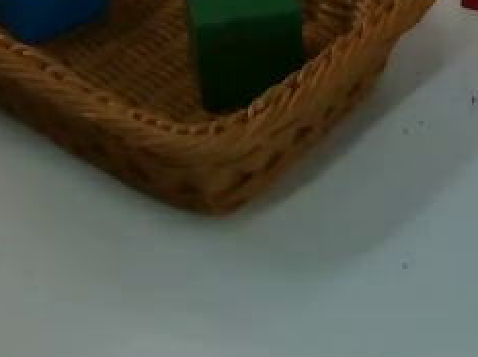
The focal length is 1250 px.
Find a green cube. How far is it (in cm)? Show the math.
Location: (245, 13)
Endpoints: (192, 39), (302, 24)
Span in pixels = sqrt((302 - 192)^2 + (39 - 24)^2) = 111 px
Physical span ≈ 5.0 cm
Distance = focal length * physical span / span in pixels = 1250 * 5.0 / 111 = 56.3 cm
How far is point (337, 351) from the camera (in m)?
0.51
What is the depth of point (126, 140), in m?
0.52
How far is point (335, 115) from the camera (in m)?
0.59
